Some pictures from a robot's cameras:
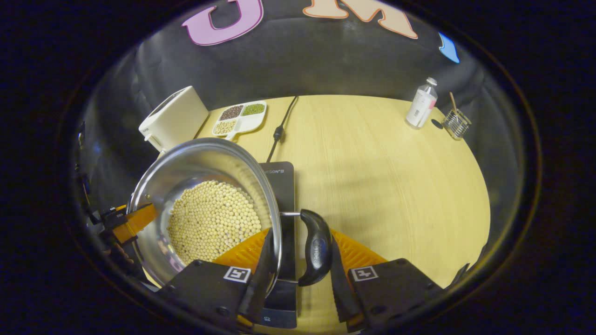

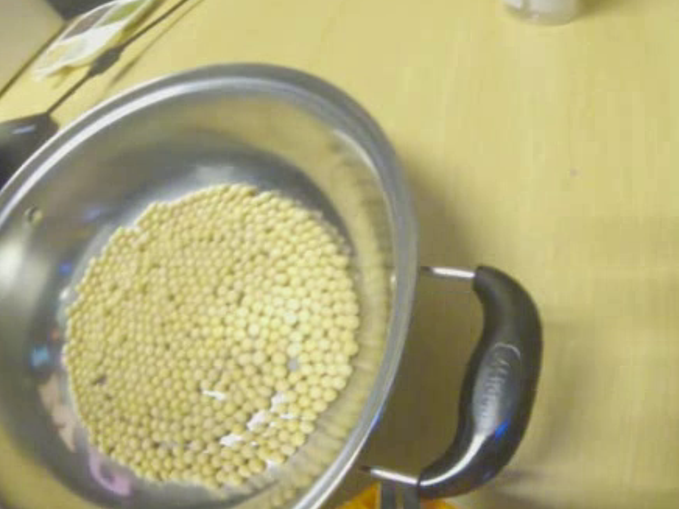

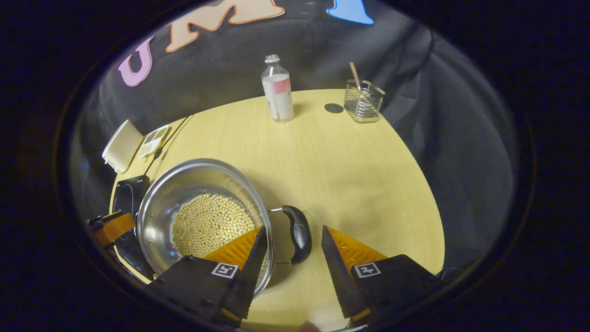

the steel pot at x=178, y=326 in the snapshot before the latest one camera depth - 0.240 m
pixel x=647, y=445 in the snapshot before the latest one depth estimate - 0.166 m
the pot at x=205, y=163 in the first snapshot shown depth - 0.193 m
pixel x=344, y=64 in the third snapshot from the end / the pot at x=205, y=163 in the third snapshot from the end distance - 0.471 m
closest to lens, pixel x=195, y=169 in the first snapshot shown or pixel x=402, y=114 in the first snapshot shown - Pixel x=195, y=169 in the first snapshot shown
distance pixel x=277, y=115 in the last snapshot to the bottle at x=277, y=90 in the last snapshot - 0.078 m
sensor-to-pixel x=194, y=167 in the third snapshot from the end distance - 0.197 m
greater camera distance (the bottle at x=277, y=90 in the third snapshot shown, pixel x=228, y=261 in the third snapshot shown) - The bottle at x=277, y=90 in the third snapshot shown
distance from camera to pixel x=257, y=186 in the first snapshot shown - 0.160 m
